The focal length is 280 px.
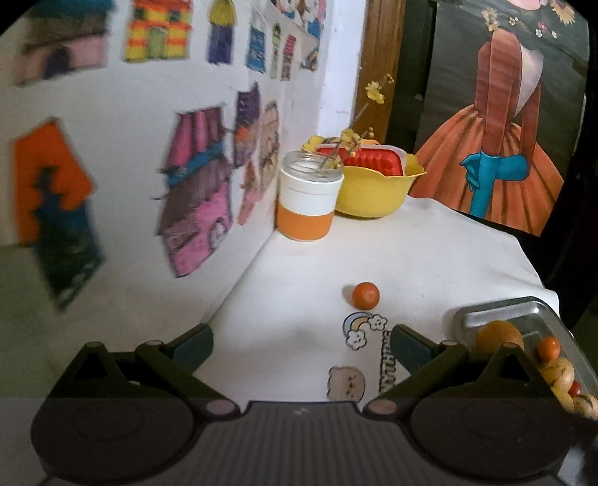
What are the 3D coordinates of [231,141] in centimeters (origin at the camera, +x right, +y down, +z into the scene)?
(-5.2, -8.6, 18.5)

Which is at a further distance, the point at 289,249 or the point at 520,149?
the point at 520,149

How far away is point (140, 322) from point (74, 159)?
0.328ft

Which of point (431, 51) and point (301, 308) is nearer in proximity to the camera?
point (301, 308)

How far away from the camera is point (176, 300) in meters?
0.175

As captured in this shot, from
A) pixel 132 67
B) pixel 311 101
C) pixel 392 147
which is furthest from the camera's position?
pixel 311 101

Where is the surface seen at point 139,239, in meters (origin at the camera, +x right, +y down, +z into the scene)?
(-0.089, -0.011, 0.132)

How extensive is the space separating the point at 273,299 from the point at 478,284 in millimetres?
296

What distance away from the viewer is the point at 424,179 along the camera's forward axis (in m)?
0.768

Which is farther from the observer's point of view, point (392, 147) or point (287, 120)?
point (392, 147)

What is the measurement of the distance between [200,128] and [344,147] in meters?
0.256

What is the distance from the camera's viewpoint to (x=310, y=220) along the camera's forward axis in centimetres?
36.1

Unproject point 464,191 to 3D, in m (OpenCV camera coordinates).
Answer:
(0.512, -0.218, 0.752)

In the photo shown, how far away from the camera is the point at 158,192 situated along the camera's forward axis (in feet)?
0.447

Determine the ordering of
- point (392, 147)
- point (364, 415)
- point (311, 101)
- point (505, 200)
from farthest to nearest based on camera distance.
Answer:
point (505, 200) → point (311, 101) → point (392, 147) → point (364, 415)

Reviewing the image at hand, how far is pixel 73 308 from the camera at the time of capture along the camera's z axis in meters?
0.096

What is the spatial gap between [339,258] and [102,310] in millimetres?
292

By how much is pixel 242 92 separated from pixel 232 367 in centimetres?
21.6

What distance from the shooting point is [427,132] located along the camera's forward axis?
682mm

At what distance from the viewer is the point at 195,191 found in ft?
0.550

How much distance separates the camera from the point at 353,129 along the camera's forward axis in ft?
1.769

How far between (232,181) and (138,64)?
0.411 feet

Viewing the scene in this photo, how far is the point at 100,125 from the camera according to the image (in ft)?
0.276
